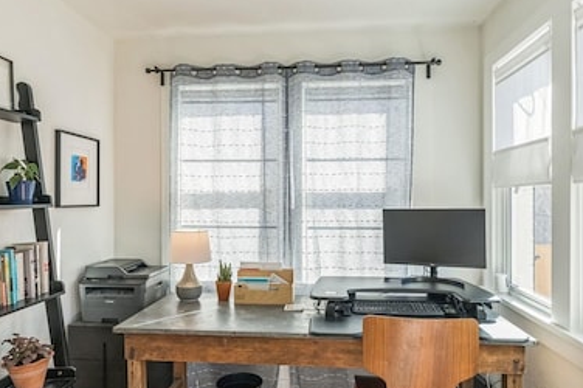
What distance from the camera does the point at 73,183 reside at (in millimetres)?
2577

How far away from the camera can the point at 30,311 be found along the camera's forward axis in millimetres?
2178

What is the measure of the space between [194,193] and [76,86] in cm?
100

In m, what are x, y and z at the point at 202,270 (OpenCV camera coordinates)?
(-0.63, 0.55, 2.98)

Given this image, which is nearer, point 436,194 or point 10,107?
point 10,107

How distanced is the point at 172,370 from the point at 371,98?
222 cm

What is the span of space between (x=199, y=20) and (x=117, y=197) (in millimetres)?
1384

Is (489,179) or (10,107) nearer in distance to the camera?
(10,107)

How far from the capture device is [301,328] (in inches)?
79.9

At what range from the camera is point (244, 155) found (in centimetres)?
293

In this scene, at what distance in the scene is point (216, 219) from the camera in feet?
9.72

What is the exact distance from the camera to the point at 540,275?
2230 millimetres

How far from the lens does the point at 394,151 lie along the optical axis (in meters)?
2.83

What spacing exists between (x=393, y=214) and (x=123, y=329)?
5.22ft

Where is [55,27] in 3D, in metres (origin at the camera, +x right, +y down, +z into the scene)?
(-1.36, -0.96, 2.41)

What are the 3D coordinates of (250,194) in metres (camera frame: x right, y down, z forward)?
(-0.29, 0.01, 2.94)

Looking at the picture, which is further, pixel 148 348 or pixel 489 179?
pixel 489 179

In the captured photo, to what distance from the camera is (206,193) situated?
297cm

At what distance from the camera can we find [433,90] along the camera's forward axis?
9.39 feet

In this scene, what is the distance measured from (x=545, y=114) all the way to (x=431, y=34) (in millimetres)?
1036

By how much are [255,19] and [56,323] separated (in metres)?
2.13
